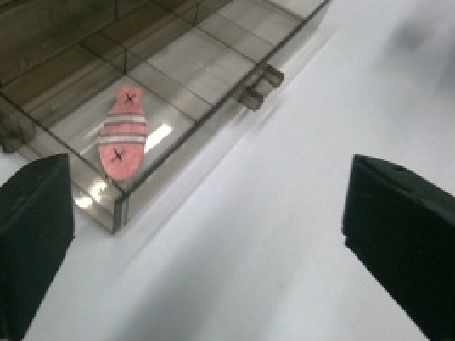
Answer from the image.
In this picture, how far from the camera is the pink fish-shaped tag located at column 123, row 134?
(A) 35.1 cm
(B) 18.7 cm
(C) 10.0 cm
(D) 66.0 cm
B
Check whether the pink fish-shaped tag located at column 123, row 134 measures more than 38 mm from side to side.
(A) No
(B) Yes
A
